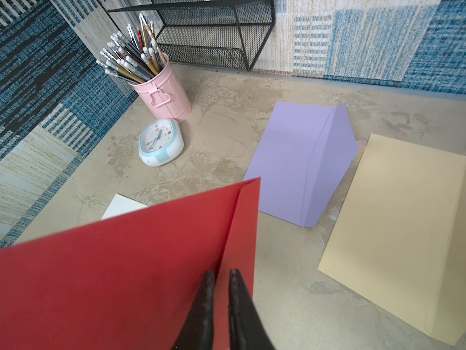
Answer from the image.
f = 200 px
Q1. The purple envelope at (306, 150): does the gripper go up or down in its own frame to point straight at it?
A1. You'd move down.

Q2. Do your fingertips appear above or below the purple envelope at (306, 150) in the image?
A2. The fingertips appear below the purple envelope at (306, 150) in the image.

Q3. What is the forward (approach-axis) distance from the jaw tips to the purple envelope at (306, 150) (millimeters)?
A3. It's 259 mm.

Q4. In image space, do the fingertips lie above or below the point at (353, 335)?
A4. The fingertips appear above the point at (353, 335) in the camera image.

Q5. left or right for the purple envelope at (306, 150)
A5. My answer: right.

